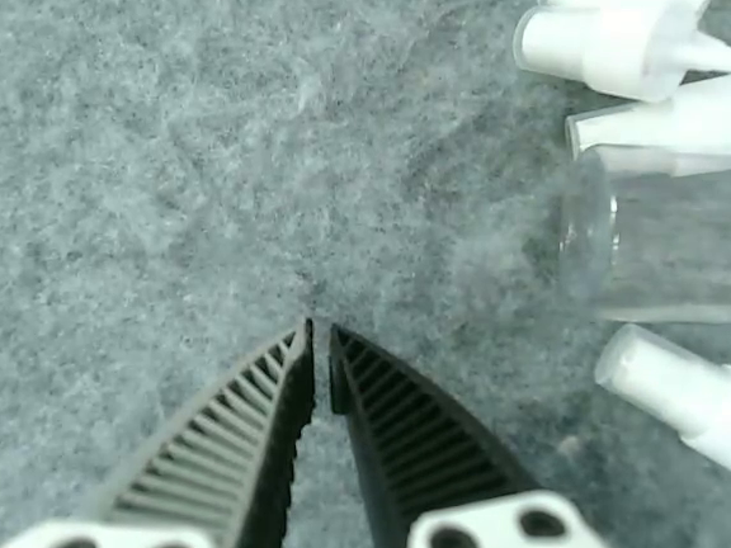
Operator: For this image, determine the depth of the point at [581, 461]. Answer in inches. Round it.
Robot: roughly 5 in
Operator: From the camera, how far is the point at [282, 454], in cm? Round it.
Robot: roughly 10 cm
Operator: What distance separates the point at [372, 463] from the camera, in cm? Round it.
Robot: roughly 9 cm
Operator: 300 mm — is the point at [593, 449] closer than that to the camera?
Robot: yes
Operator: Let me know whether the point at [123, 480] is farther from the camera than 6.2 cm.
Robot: yes
